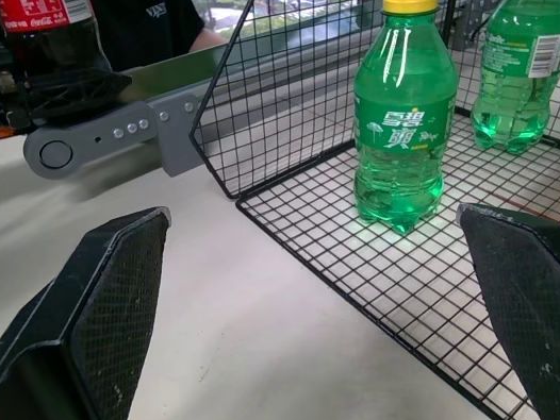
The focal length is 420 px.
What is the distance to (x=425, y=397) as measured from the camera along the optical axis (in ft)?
0.662

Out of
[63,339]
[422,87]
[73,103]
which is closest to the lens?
[63,339]

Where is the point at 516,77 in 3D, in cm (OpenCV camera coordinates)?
(18.0, -10.1, 31.7)

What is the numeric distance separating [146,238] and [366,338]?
0.568 ft

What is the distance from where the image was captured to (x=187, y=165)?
37.4cm

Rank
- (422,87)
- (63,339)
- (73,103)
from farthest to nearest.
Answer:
(73,103) → (422,87) → (63,339)

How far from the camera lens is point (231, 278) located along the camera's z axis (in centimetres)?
27.1

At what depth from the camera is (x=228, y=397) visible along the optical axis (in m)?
0.208

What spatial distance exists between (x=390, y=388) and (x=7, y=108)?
0.939 feet

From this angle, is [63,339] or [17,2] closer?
[63,339]

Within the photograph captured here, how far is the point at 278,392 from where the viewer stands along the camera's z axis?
0.209 meters

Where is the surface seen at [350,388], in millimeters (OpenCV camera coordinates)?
(35, 87, 208)

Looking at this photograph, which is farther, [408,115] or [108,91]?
[108,91]

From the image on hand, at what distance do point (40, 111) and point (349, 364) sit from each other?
25.5 cm

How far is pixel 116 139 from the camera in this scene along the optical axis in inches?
12.80

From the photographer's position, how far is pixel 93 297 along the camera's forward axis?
63 millimetres

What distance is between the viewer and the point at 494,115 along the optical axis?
1.132 feet

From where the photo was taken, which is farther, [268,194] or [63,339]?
[268,194]

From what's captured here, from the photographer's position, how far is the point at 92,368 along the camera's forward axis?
6.3 centimetres

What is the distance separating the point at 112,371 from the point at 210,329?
17.7 cm

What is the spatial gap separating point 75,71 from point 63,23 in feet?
0.105

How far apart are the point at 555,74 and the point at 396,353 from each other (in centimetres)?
24.9

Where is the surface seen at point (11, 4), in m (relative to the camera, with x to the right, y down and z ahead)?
(-0.170, -0.130, 0.259)
